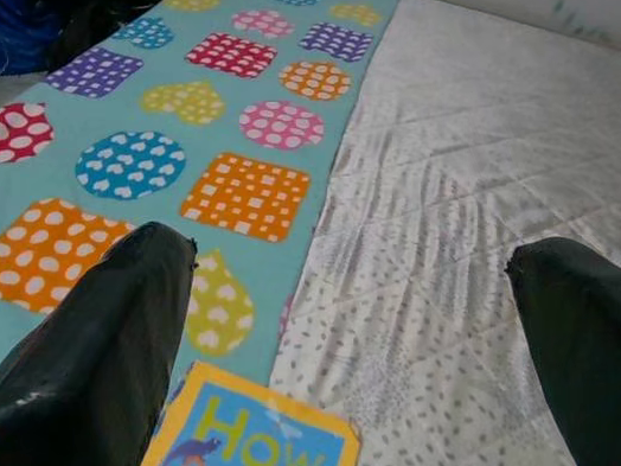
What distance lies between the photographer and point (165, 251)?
8.6 cm

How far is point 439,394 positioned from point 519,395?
0.277ft

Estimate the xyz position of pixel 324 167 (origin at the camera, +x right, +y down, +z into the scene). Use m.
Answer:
(0.018, -0.091, 0.677)

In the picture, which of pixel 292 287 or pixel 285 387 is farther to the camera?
pixel 292 287

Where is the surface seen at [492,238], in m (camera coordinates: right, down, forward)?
(0.238, 0.008, 0.633)

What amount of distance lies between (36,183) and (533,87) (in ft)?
2.97

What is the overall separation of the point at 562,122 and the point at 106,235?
2.632 ft

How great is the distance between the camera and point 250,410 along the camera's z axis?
1.368ft

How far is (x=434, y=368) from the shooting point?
0.48 meters

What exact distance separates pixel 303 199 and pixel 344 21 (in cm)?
57.8

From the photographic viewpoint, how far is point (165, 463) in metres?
0.37

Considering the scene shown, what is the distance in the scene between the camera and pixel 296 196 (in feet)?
2.05

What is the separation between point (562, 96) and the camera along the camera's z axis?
964 millimetres

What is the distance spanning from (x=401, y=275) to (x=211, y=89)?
0.43 meters

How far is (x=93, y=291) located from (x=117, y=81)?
0.77m

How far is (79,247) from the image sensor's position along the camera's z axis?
51.7 centimetres

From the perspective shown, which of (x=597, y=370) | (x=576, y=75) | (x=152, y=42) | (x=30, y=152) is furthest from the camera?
(x=576, y=75)

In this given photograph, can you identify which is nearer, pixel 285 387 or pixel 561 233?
pixel 285 387

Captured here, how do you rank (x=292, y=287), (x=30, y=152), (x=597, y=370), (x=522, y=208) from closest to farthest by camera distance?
(x=597, y=370), (x=292, y=287), (x=30, y=152), (x=522, y=208)

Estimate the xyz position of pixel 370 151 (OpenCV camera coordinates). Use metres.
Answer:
(0.089, -0.123, 0.728)

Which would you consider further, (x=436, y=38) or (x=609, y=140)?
(x=436, y=38)

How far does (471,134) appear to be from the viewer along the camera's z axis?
2.647 ft

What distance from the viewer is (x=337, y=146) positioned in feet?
2.36
